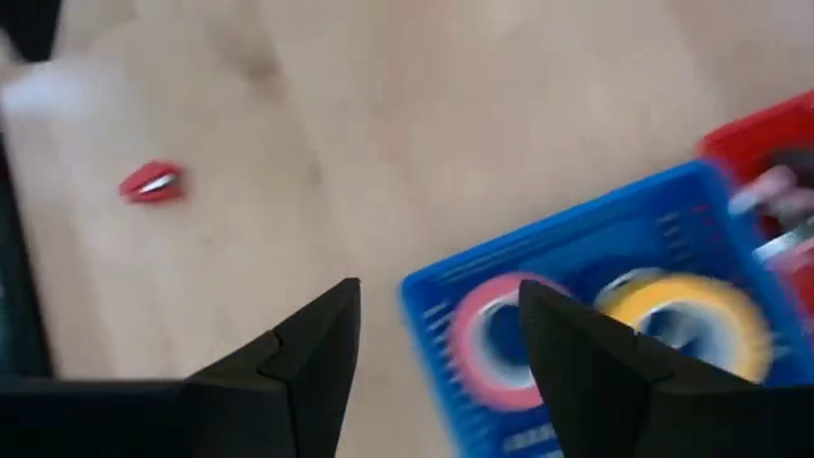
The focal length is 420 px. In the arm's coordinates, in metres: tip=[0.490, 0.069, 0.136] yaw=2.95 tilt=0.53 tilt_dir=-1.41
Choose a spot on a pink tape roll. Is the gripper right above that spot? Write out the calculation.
Pink tape roll: at (490, 337)
Spot straight below the gripper: (465, 292)
Gap right in the image ~ 0.011 m
Gap up in the image ~ -0.022 m
Image right, in the arm's axes = (cos(yaw), sin(yaw)) = (cos(2.95), sin(2.95)) = (-0.982, 0.190)
Image up, in the arm's axes = (-sin(yaw), cos(yaw)) = (-0.190, -0.982)
Move = gap right * image right + gap up * image up = 0.011 * (-0.982, 0.190) + (-0.022) * (-0.190, -0.982) = (-0.007, 0.024) m
Goal = tip + move = (0.490, 0.069) + (-0.007, 0.024) = (0.483, 0.093) m
Distance to move = sqrt((-0.007)**2 + 0.024**2) = 0.025 m
Lined up (within 0.02 m)? 0.025 >= 0.02, so no
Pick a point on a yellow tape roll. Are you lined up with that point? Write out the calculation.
Yellow tape roll: at (688, 317)
Spot straight below the gripper: (465, 292)
Gap right in the image ~ 0.098 m
Gap up in the image ~ -0.012 m
Image right, in the arm's axes = (cos(yaw), sin(yaw)) = (cos(2.95), sin(2.95)) = (-0.982, 0.190)
Image up, in the arm's axes = (-sin(yaw), cos(yaw)) = (-0.190, -0.982)
Move = gap right * image right + gap up * image up = 0.098 * (-0.982, 0.190) + (-0.012) * (-0.190, -0.982) = (-0.094, 0.030) m
Goal = tip + move = (0.490, 0.069) + (-0.094, 0.030) = (0.396, 0.099) m
Distance to move = sqrt((-0.094)**2 + 0.030**2) = 0.099 m
Lined up (within 0.02 m)? 0.099 >= 0.02, so no
